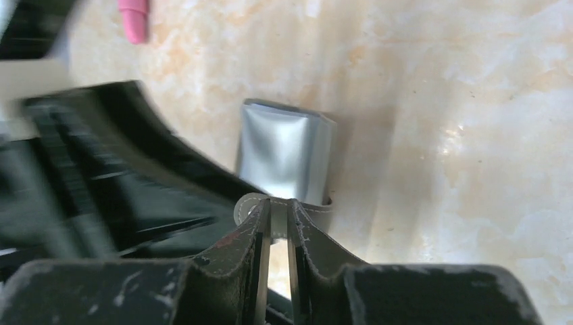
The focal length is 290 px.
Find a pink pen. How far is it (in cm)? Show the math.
Position in the image: (136, 26)
Endpoints: (123, 22), (146, 22)
Size in the image = 146 − 123 = 23 px
Real size ≈ 2.7 cm
Distance from the camera = focal length × real size ÷ size in the image = 290 × 2.7 ÷ 23 = 34.0 cm
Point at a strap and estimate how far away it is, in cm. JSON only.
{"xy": [319, 212], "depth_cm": 22.4}
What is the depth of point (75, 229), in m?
0.133
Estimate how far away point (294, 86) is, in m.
0.240
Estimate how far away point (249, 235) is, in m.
0.095
